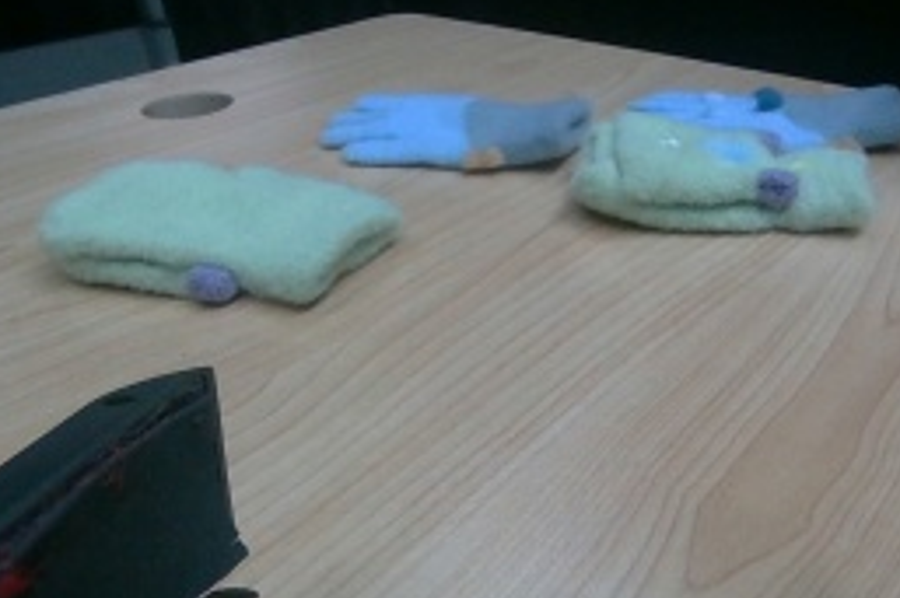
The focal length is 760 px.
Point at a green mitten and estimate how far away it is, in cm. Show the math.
Position in the image: (190, 229)
Opposite edges: (48, 217), (379, 250)
Apparent span = √((379 - 48)² + (250 - 217)²) = 333 px
Physical span ≈ 11.1 cm
Depth = focal length × physical span / apparent span = 760 × 11.1 / 333 = 25.3 cm
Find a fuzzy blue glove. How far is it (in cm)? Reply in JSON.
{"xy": [439, 131], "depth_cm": 35.9}
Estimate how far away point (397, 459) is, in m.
0.19
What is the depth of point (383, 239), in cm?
27.7
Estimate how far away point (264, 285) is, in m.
0.25
